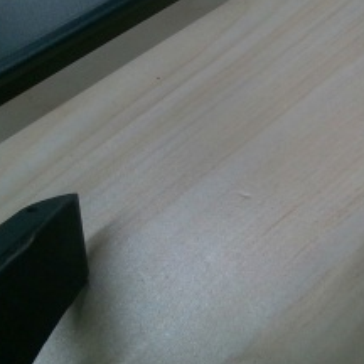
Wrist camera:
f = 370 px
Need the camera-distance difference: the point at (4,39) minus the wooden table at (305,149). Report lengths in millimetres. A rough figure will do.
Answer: 29 mm
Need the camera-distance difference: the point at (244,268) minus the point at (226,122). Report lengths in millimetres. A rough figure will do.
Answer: -24 mm
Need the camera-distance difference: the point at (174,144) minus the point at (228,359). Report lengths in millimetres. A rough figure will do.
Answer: 33 mm
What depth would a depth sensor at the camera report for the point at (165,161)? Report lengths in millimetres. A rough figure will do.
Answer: 145 mm
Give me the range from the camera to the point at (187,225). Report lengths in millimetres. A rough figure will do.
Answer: 133 mm
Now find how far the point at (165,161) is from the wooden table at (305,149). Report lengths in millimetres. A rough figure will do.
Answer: 55 mm
